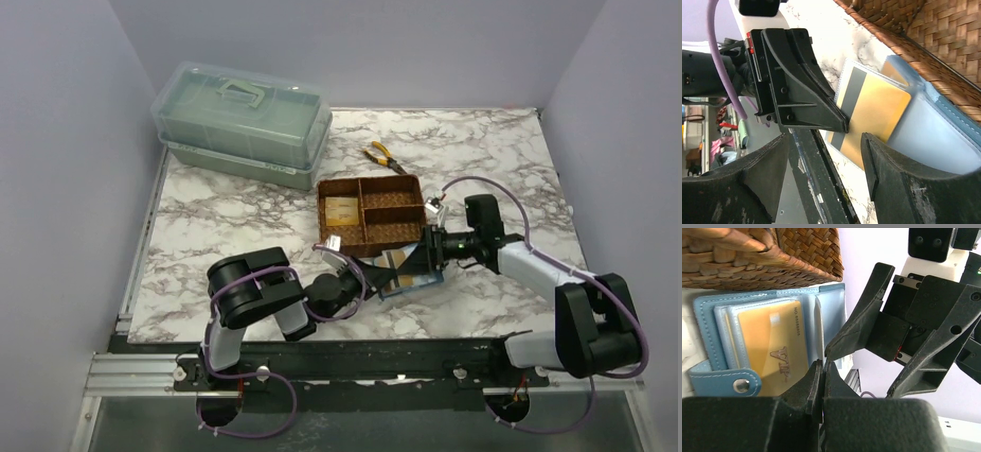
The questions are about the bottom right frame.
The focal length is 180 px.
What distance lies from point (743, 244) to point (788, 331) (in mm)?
89

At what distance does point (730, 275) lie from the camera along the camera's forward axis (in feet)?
0.307

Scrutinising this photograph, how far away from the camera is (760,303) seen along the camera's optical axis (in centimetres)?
12.6

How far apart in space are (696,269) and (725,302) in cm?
4.0

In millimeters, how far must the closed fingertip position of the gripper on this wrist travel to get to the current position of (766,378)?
46

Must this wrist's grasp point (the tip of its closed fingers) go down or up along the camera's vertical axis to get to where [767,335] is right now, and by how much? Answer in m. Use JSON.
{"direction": "up", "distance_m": 0.023}

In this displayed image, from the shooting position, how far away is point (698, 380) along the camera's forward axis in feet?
0.359

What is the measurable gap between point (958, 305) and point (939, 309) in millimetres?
24

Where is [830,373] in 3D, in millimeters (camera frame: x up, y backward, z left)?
(-19, -113, 1)

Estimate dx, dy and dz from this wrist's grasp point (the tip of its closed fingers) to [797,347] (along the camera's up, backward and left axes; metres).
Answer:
(0.015, -0.009, 0.024)

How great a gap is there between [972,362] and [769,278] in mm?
257

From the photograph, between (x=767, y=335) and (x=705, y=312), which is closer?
(x=705, y=312)

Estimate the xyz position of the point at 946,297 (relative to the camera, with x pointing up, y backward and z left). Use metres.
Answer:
(0.043, -0.175, -0.109)

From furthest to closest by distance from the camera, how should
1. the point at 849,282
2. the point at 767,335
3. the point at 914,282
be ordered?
the point at 849,282, the point at 914,282, the point at 767,335

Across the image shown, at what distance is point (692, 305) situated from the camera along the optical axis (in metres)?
0.120

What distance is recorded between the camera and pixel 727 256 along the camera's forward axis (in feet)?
0.233

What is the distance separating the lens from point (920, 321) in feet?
0.622

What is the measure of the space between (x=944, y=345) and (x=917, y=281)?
3.26 inches

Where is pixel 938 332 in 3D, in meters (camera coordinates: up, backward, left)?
(0.008, -0.153, -0.088)

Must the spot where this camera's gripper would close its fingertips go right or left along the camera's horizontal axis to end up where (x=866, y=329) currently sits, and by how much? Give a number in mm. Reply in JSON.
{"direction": "right", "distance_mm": 45}

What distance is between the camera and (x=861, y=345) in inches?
8.54

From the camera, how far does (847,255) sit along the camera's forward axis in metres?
0.622

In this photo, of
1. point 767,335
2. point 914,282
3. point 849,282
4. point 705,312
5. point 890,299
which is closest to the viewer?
point 705,312

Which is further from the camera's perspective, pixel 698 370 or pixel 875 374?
pixel 875 374

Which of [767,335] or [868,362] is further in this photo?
[868,362]

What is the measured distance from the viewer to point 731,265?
80 millimetres

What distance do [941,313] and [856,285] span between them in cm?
48.1
